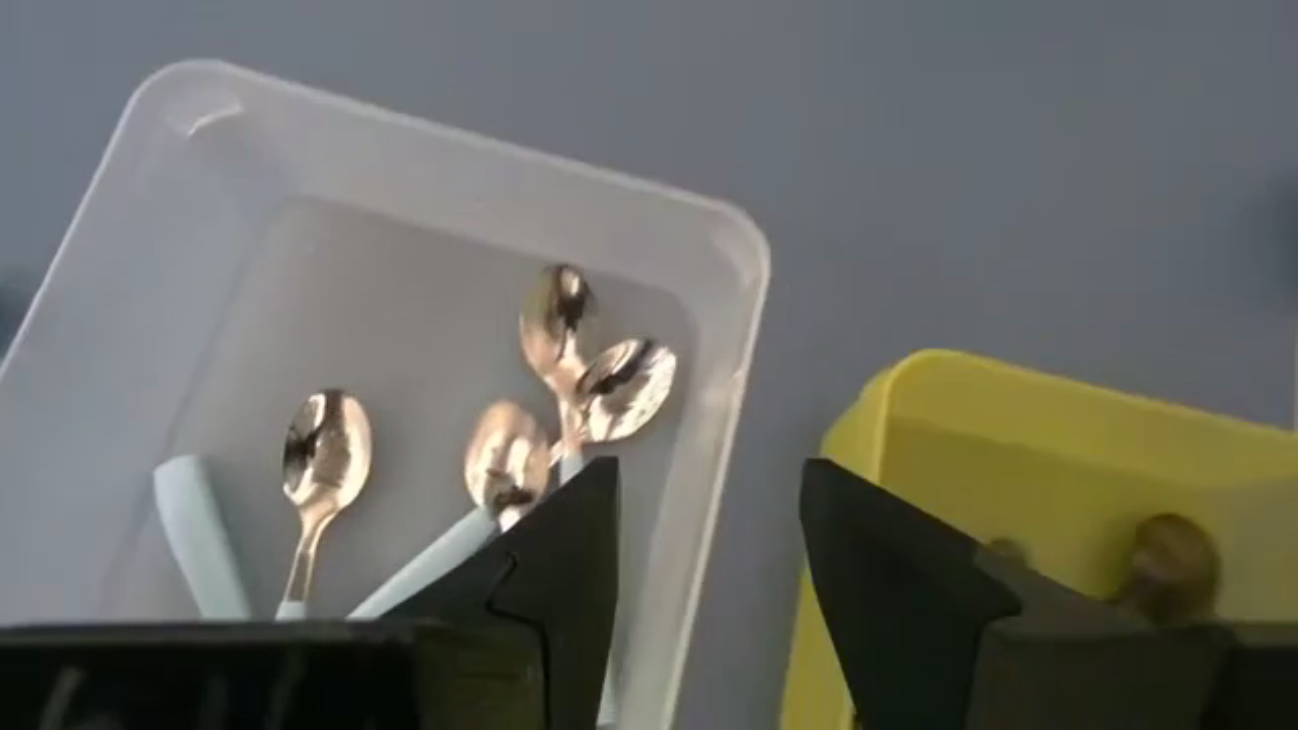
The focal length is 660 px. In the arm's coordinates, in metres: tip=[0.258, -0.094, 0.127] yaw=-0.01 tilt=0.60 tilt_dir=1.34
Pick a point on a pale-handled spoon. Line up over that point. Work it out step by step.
Pale-handled spoon: pixel (327, 445)
Where the gripper would land: (630, 509)
Offset right in the picture ≈ -0.106 m
Offset up in the picture ≈ 0.022 m
Picture right, in the arm's axes = (cos(yaw), sin(yaw)) = (cos(-0.01), sin(-0.01)) = (1.000, -0.010)
Picture up, in the arm's axes = (-sin(yaw), cos(yaw)) = (0.010, 1.000)
Move = offset right × picture right + offset up × picture up = -0.106 × (1.000, -0.010) + 0.022 × (0.010, 1.000) = (-0.106, 0.023) m
New position = tip + move = (0.258, -0.094) + (-0.106, 0.023) = (0.152, -0.071) m
Distance to move = √((-0.106)² + 0.023²) = 0.108 m
Lined up before moving (within 0.02 m)? 0.108 ≥ 0.02, so no
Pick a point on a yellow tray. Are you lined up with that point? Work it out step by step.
Yellow tray: pixel (1039, 457)
Where the gripper would land: (630, 509)
Offset right in the picture ≈ 0.163 m
Offset up in the picture ≈ 0.020 m
Picture right, in the arm's axes = (cos(yaw), sin(yaw)) = (cos(-0.01), sin(-0.01)) = (1.000, -0.010)
Picture up, in the arm's axes = (-sin(yaw), cos(yaw)) = (0.010, 1.000)
Move = offset right × picture right + offset up × picture up = 0.163 × (1.000, -0.010) + 0.020 × (0.010, 1.000) = (0.163, 0.018) m
New position = tip + move = (0.258, -0.094) + (0.163, 0.018) = (0.421, -0.076) m
Distance to move = √(0.163² + 0.018²) = 0.164 m
Lined up (within 0.02 m)? 0.164 ≥ 0.02, so no
